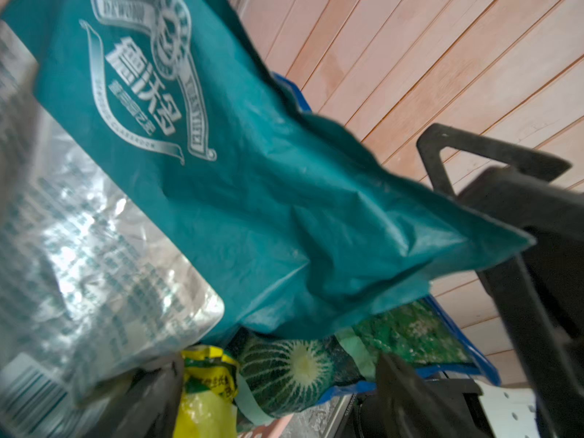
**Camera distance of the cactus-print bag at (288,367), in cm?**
Around 14.9 cm.

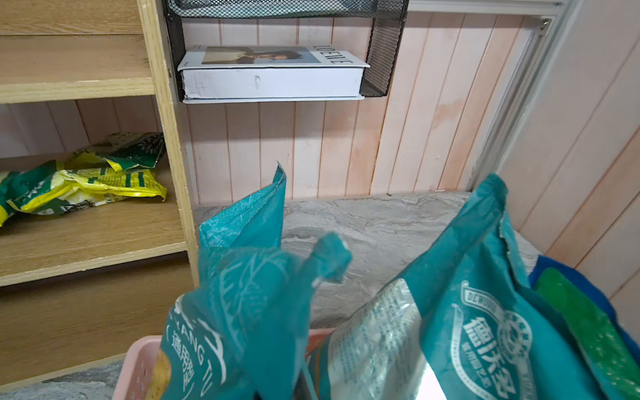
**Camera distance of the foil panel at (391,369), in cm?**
Around 19.4 cm.

